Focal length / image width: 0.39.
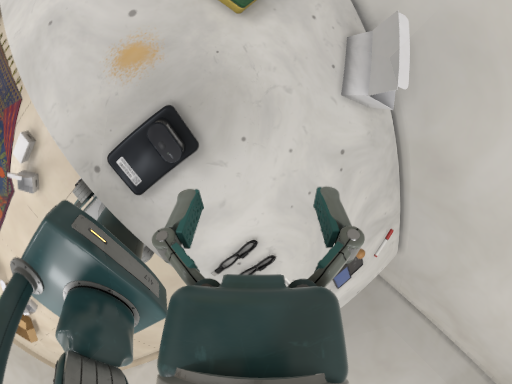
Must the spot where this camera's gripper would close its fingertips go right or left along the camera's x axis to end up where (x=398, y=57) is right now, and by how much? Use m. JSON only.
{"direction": "right", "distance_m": 0.212}

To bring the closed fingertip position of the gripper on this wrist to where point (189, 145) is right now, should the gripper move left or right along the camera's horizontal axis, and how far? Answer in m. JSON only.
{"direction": "left", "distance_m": 0.104}

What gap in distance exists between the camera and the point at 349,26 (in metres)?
0.309

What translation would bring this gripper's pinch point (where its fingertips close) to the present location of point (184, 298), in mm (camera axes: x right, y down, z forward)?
(-23, 30, -67)

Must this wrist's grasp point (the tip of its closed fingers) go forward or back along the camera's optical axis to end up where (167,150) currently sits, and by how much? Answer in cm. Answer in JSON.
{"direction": "forward", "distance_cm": 11.6}

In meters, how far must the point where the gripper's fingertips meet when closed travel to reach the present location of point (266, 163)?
0.258

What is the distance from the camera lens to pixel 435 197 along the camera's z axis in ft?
1.510

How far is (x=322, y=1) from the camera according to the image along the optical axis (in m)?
0.268

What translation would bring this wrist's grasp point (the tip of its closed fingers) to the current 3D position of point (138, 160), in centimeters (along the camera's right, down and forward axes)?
(-18.3, -5.2, 14.6)

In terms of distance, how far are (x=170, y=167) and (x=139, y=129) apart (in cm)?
7.9

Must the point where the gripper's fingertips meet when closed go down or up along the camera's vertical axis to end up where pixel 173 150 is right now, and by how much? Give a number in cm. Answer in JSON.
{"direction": "up", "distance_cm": 5.7}

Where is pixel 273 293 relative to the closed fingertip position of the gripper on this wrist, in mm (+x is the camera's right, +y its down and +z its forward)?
(4, 28, -65)

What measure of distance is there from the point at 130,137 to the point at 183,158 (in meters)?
0.092

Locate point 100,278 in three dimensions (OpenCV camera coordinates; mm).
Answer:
(-253, 141, 230)

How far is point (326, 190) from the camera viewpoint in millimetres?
108

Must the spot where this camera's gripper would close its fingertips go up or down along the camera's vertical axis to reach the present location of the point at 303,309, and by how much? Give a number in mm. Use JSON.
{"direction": "down", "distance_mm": 31}

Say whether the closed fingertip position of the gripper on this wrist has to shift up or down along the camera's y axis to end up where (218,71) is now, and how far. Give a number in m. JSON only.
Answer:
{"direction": "up", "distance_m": 0.199}

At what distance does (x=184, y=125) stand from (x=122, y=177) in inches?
5.13

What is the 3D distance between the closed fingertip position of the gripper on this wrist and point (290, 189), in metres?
0.302

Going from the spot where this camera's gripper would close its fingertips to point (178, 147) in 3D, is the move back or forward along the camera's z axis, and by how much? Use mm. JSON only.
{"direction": "forward", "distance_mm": 120}
